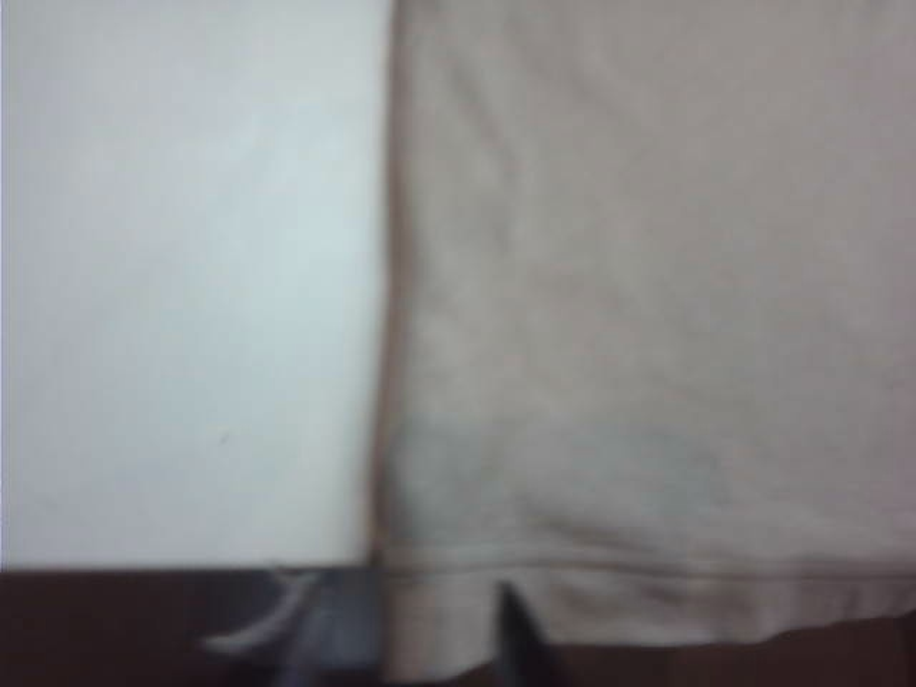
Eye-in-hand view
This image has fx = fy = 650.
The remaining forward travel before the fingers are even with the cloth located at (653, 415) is 9.4 cm.
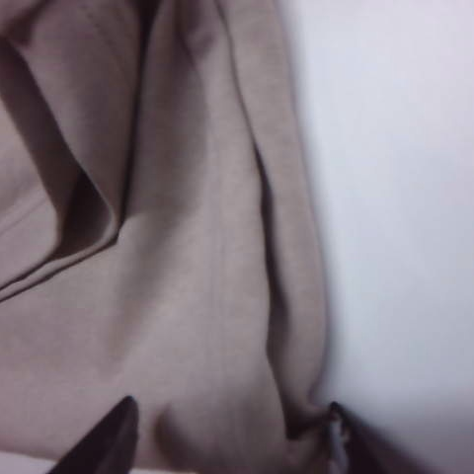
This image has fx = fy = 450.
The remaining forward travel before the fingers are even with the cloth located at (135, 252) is 5.1 cm.
